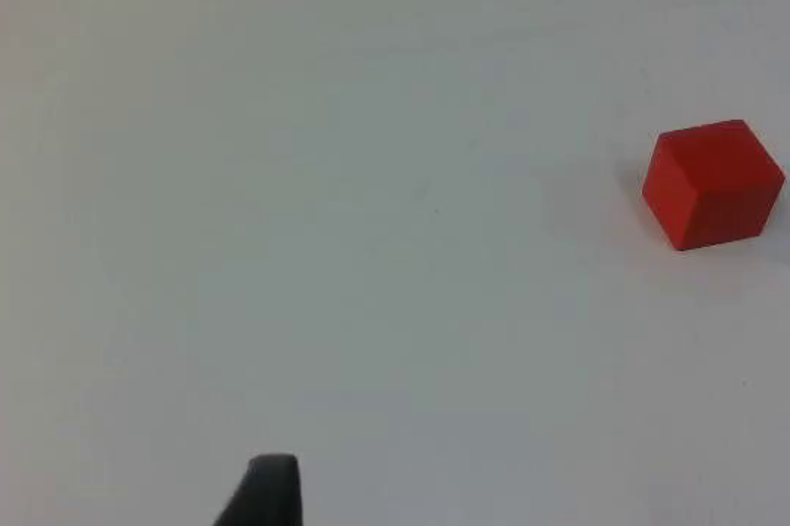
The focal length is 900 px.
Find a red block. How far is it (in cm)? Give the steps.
Pixel: (712, 182)
Endpoints: (701, 125), (724, 241)
Size in the image = √((724 - 701)² + (241 - 125)²) = 118 px
Actual size ≈ 6.5 cm
Distance from the camera = focal length × actual size / size in the image = 900 × 6.5 / 118 = 49.6 cm
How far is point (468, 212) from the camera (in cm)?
54.0
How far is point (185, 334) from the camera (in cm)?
48.8
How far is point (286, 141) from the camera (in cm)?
59.0
